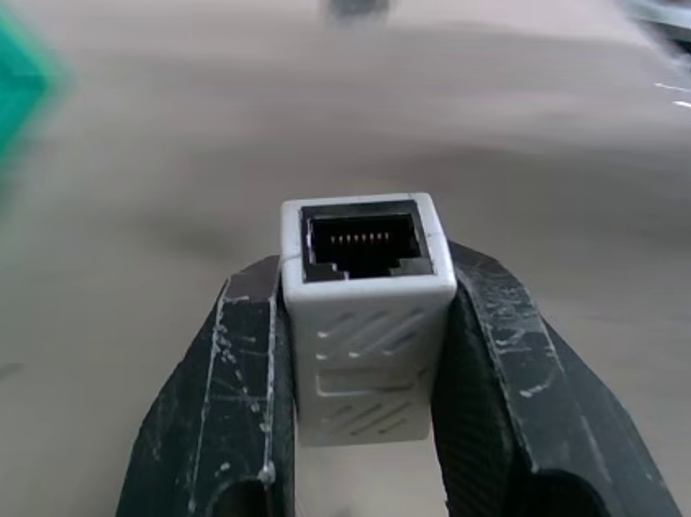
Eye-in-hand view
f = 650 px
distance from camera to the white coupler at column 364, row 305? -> 8.0 centimeters.
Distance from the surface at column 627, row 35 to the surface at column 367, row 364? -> 30.8 centimeters.
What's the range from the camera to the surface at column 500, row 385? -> 6.6 centimeters.
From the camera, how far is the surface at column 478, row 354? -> 7.0 centimeters.
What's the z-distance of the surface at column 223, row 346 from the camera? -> 7.1 centimeters.
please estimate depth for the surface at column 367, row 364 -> 8.6 centimeters.
